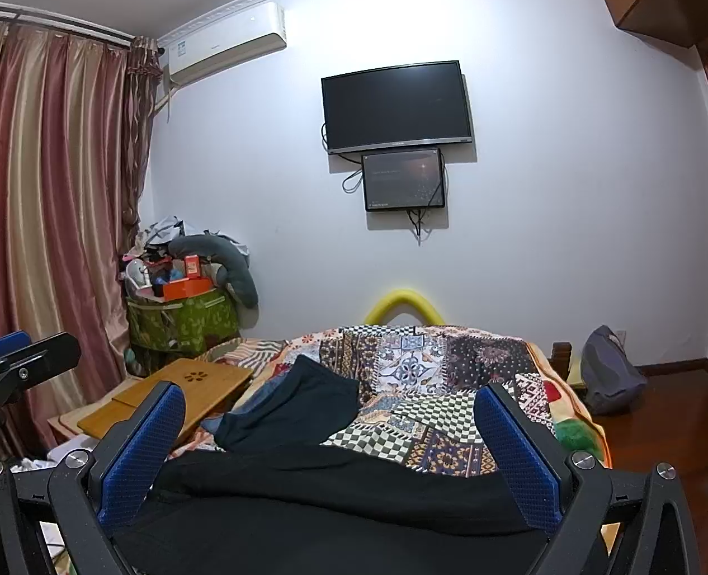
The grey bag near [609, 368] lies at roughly 4.2 feet from the camera.
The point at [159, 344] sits 5.7 feet from the camera.
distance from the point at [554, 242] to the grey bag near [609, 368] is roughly 2.2 feet
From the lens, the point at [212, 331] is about 5.8 feet away.
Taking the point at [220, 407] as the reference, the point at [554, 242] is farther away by 2.1 feet.
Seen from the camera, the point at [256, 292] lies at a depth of 6.6 feet.
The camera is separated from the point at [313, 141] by 5.7 feet.
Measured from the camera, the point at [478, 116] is 4.9 feet away.
